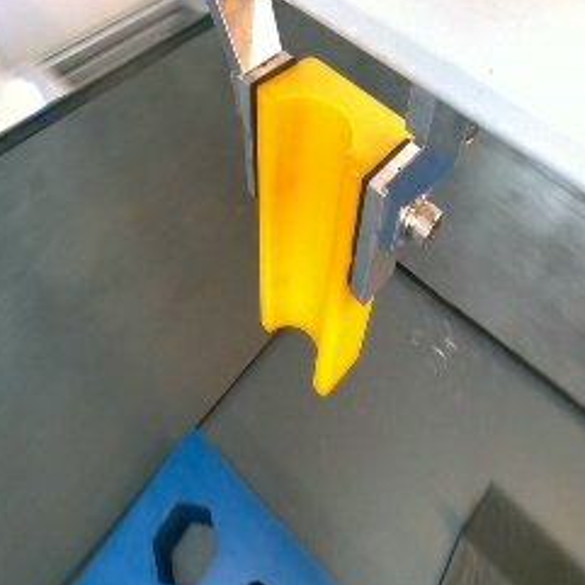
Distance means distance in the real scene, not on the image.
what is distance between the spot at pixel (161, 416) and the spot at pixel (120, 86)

About 19.9 cm.

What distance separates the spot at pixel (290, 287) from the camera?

About 17.8 cm.

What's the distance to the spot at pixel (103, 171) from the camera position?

About 28.7 cm.

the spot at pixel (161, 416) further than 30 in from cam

No.

